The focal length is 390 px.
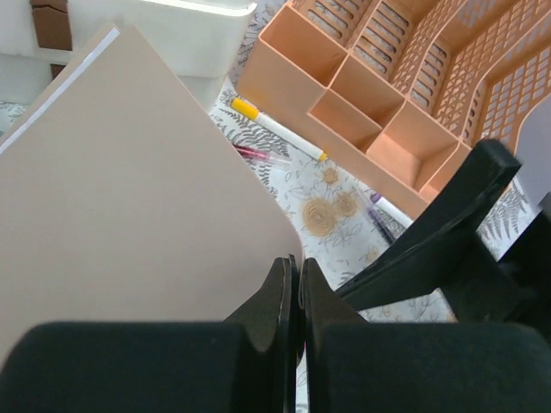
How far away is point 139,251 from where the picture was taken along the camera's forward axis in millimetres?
185

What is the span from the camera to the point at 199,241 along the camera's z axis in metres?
0.176

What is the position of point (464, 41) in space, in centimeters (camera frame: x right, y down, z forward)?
(29.5, -25.8, 57.9)

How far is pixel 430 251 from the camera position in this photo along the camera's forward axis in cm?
18.6

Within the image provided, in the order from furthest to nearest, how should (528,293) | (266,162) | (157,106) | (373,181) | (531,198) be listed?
(531,198)
(373,181)
(266,162)
(157,106)
(528,293)

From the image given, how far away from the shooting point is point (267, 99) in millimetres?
432

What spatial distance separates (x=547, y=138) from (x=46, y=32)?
0.683m

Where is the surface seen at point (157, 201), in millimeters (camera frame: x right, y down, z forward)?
(-55, -2, 185)

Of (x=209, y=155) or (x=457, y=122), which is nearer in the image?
(x=209, y=155)

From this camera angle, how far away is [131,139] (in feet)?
0.637

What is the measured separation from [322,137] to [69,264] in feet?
1.007

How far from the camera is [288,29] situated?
1.376 ft

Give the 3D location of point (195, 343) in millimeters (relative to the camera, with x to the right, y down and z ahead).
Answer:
(-7, 12, 33)

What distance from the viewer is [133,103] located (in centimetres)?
19.6

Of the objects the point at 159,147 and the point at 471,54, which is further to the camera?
the point at 471,54

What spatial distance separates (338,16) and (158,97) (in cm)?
44.4

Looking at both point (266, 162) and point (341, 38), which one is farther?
point (341, 38)

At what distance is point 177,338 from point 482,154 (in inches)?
6.61

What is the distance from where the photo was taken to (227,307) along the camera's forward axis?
0.167m

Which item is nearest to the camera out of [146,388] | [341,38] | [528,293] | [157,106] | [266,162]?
[146,388]

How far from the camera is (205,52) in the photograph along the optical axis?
12.69 inches

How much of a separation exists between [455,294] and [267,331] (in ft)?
0.543

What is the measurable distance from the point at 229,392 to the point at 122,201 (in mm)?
174
